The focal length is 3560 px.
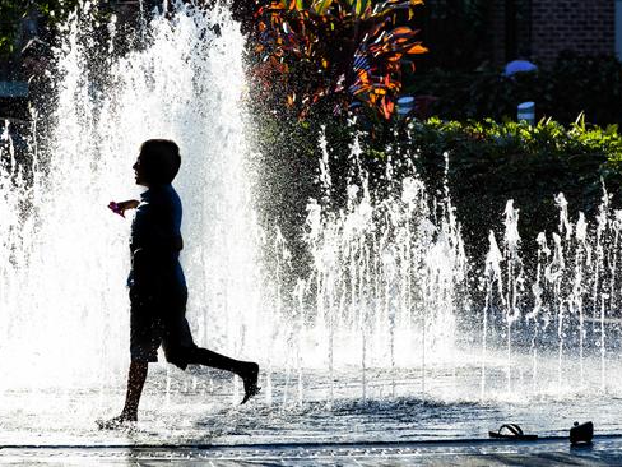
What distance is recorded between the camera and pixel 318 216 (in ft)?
108

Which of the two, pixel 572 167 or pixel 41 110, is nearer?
pixel 572 167

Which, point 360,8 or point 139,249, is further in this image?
point 360,8

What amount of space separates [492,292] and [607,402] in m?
11.6

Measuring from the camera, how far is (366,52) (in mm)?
37936

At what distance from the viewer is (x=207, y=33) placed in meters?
28.4

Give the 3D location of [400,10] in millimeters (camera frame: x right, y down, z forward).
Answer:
(1458, -3609, 57747)

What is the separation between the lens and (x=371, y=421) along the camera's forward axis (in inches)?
704

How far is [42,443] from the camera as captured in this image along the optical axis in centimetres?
1622

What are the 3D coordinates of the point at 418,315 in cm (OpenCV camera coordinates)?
(87, 67, 2889)

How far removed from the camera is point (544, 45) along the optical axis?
171ft

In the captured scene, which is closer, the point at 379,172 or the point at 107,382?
the point at 107,382

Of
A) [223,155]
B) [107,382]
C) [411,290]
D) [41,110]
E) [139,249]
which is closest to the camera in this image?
[139,249]

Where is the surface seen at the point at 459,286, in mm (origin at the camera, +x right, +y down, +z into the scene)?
(1315, 469, 31528)

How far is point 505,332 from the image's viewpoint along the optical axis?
2653 cm

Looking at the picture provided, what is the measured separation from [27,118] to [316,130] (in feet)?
52.7

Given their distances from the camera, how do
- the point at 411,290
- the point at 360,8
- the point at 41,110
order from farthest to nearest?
the point at 41,110
the point at 360,8
the point at 411,290

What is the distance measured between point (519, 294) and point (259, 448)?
14.6 meters

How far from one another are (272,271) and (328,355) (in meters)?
8.76

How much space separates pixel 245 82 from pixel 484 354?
1243 centimetres

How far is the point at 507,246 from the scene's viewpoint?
31.6 metres

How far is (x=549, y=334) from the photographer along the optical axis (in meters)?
26.3

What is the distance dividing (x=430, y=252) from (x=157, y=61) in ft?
20.7
